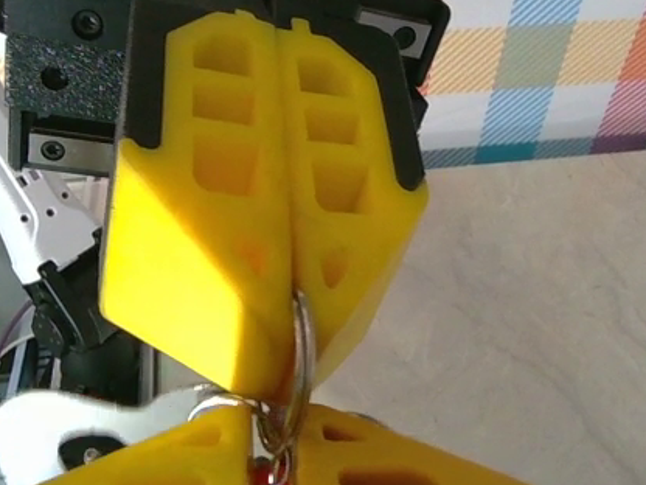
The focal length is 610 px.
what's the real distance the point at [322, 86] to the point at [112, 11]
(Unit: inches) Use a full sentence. In the real scene, the point at [322, 86] and the point at [112, 11] are separated by 1.9 inches, point to point.
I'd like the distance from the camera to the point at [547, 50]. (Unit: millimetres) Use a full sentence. The camera is separated from the point at [547, 50] by 784 millimetres.
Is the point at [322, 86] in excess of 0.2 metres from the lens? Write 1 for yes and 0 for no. 0
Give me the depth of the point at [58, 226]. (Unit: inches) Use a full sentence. The z-distance from the camera to the point at [58, 226] is 16.8 inches.
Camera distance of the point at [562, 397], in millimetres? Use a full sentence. The distance from the camera to the point at [562, 397] is 556 millimetres.
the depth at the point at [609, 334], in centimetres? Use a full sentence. The point at [609, 334] is at a depth of 61.2 centimetres.
